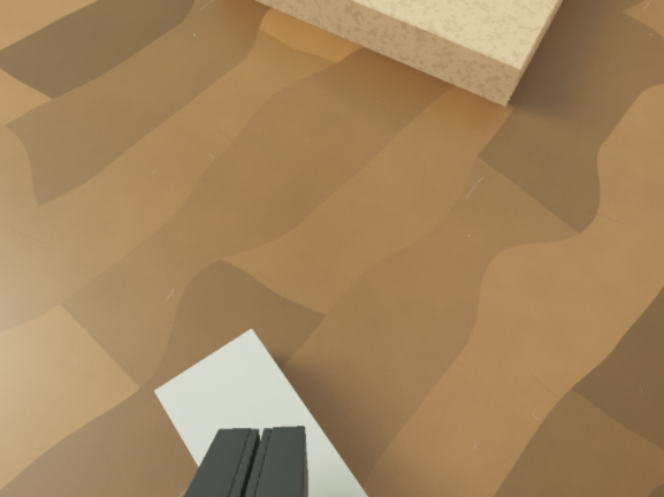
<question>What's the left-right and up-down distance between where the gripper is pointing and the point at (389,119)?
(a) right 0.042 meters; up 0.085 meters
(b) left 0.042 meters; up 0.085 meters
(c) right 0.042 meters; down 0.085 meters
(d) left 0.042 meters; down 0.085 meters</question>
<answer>a</answer>
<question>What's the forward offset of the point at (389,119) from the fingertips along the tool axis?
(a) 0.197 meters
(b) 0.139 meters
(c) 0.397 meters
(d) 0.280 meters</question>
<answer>b</answer>
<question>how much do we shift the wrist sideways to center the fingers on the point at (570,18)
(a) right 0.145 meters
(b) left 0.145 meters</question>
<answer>a</answer>
